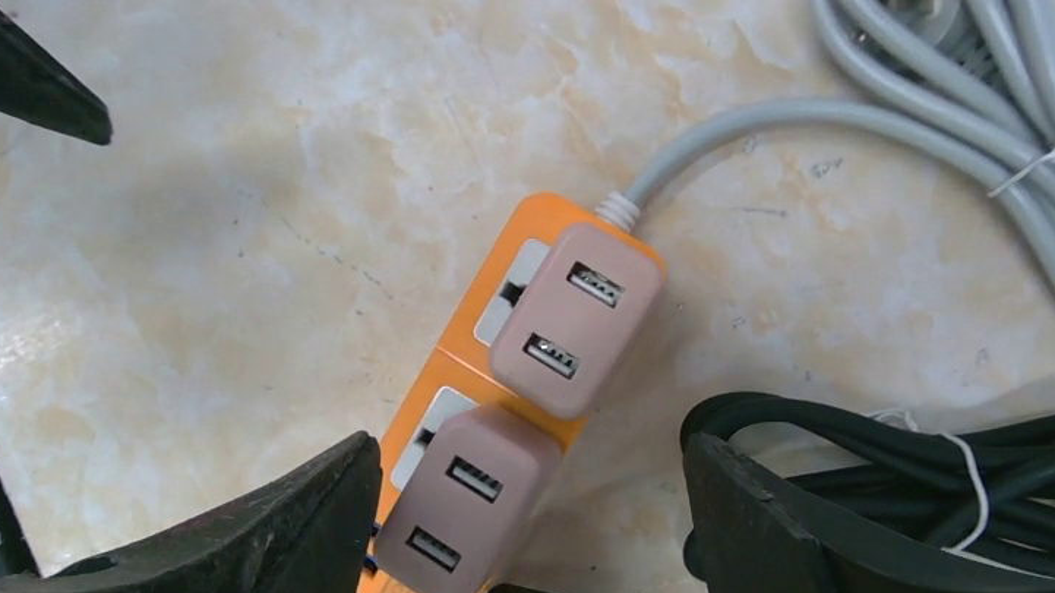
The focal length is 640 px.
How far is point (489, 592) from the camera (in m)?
0.20
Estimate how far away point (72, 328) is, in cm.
22.8
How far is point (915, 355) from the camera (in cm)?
20.2
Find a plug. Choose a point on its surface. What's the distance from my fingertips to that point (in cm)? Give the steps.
Where the fingertips would meet: at (536, 443), depth ≈ 14.9 cm
Plug: at (568, 333), depth ≈ 13.9 cm
Ahead = object depth - fingertip depth = 13.9 - 14.9 = -1.0 cm
Right of the fingertips ≈ 0.7 cm
Down from the fingertips ≈ -2.5 cm
Distance = sqrt(ahead^2 + right^2 + down^2) = sqrt((-1.0)^2 + 0.7^2 + (-2.5)^2) = 2.8 cm
